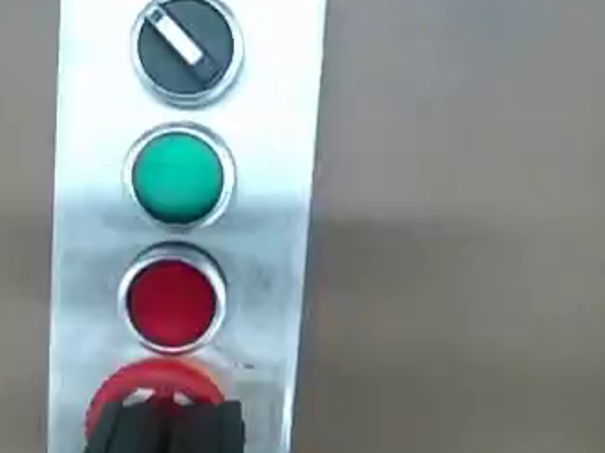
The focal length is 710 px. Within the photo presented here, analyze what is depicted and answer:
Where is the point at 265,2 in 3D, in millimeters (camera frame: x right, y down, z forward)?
(-10, -58, 184)

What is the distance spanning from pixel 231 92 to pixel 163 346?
70 millimetres

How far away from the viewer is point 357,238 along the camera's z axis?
0.26 meters

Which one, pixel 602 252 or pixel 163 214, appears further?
pixel 602 252

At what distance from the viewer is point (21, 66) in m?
0.25

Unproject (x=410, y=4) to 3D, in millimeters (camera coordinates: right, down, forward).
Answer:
(37, -78, 253)

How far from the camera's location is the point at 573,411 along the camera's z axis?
0.28 meters

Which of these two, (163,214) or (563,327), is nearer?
(163,214)

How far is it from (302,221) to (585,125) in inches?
4.99

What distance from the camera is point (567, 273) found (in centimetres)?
27.1

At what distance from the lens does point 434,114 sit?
10.21 inches

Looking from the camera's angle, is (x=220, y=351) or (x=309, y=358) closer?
(x=220, y=351)

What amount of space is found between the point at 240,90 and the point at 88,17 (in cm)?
4.4

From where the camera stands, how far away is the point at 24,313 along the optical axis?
0.854 feet

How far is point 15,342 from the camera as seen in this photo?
0.26m

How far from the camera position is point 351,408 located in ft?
0.90
